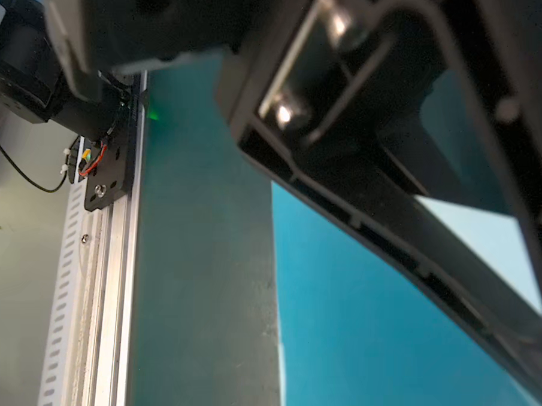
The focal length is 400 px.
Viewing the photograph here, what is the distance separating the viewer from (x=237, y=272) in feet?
0.956

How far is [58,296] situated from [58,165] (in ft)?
0.641

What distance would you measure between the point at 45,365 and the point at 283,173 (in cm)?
40.9

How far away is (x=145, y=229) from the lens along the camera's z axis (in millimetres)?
379

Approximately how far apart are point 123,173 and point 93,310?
13.3 cm

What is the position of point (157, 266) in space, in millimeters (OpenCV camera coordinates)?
(-100, 53, 348)

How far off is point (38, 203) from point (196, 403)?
1.339 ft

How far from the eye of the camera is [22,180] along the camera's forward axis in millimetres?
614

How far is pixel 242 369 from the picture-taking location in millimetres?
257

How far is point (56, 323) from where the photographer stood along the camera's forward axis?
40.8cm

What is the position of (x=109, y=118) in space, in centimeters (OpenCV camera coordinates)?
(-17.8, -8.6, 45.0)

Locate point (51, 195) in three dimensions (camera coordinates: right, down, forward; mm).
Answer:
(-289, -8, 531)

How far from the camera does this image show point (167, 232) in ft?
1.173

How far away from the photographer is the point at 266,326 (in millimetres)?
259

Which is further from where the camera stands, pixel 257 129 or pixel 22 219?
pixel 22 219

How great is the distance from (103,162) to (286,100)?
419 mm

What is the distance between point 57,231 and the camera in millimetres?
487

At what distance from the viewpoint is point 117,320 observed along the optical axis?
1.164ft

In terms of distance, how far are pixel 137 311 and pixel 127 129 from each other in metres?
0.197
